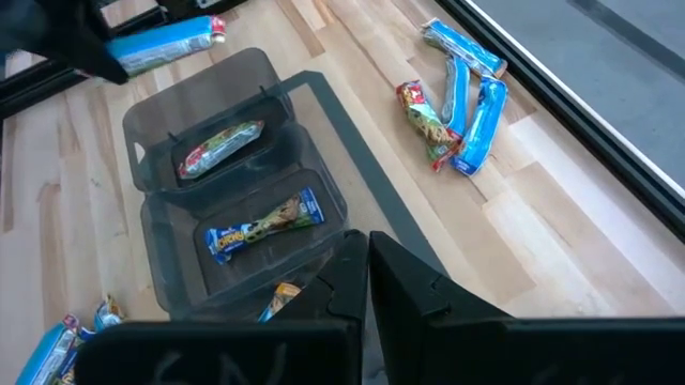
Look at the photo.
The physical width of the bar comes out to 32 mm.
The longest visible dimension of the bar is 95 mm.
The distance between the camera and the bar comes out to 291 mm.
